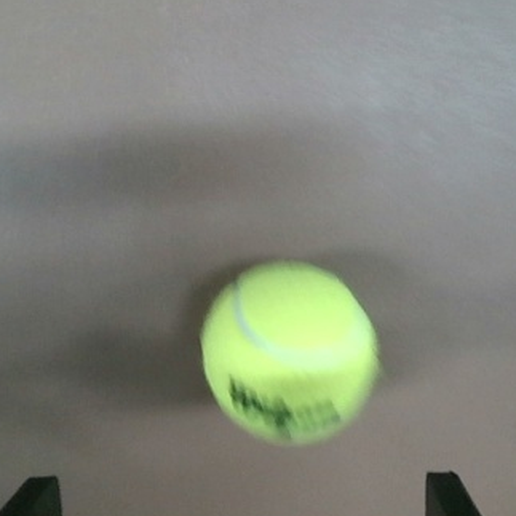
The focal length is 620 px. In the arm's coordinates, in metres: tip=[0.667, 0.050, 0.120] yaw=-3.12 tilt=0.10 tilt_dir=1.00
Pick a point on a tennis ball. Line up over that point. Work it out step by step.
Tennis ball: pixel (289, 339)
Going straight down, the gripper lands at: (263, 391)
Gap right in the picture ≈ 0.009 m
Gap up in the picture ≈ 0.018 m
Picture right, in the arm's axes = (cos(yaw), sin(yaw)) = (cos(-3.12), sin(-3.12)) = (-1.000, -0.022)
Picture up, in the arm's axes = (-sin(yaw), cos(yaw)) = (0.022, -1.000)
Move = gap right × picture right + gap up × picture up = 0.009 × (-1.000, -0.022) + 0.018 × (0.022, -1.000) = (-0.009, -0.018) m
Goal = tip + move = (0.667, 0.050) + (-0.009, -0.018) = (0.658, 0.032) m
Length of the move = √((-0.009)² + (-0.018)²) = 0.02012 m
Lined up before the move (within 0.02 m)? 0.02012 ≥ 0.02, so no
